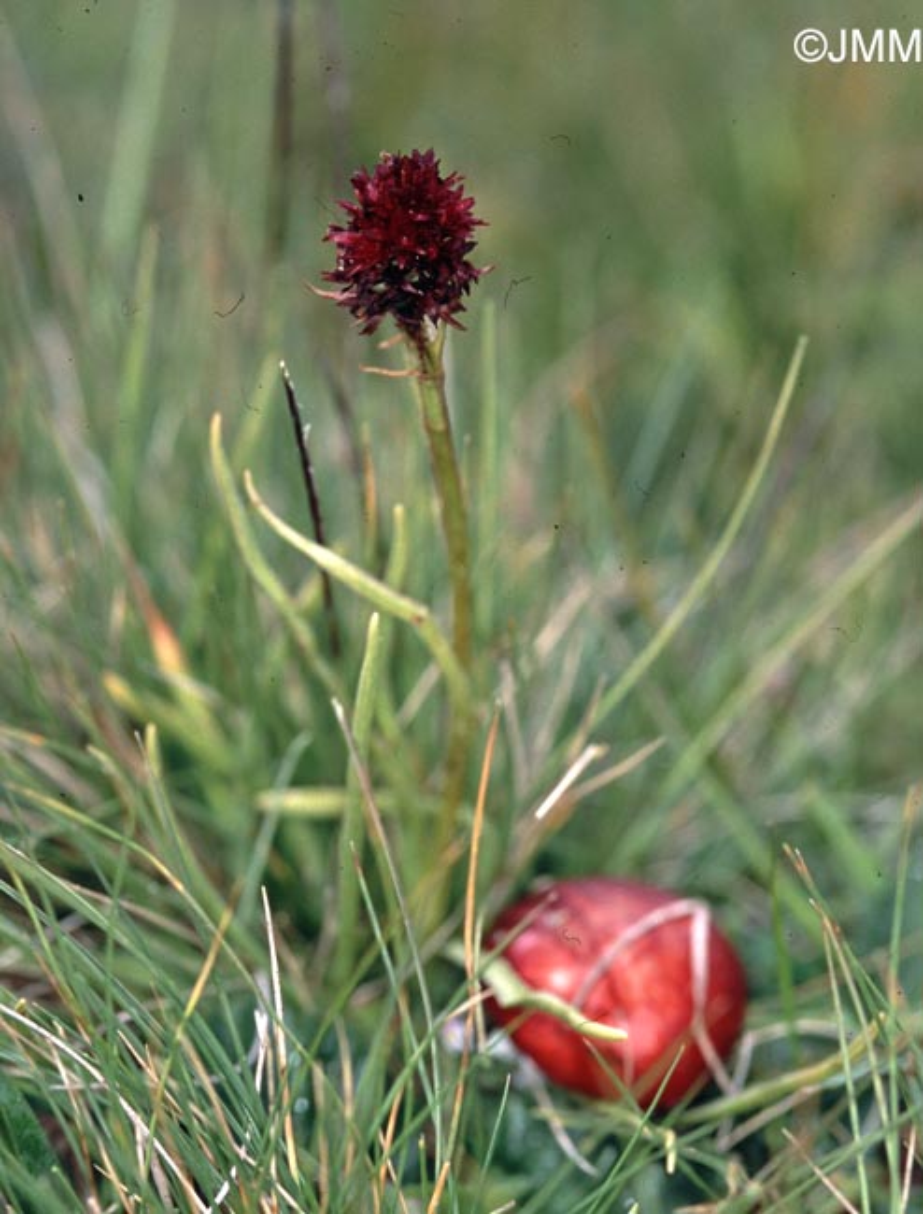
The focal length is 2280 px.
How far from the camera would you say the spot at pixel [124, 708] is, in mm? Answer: The camera is 355 mm from the spot at pixel [124, 708].
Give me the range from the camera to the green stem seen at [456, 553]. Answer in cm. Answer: Around 29.6 cm.
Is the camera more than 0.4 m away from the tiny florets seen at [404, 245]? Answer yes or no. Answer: No
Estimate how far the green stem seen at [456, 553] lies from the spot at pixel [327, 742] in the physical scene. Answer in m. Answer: Straight line: 0.065 m.
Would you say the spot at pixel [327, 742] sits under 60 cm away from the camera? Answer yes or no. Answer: Yes
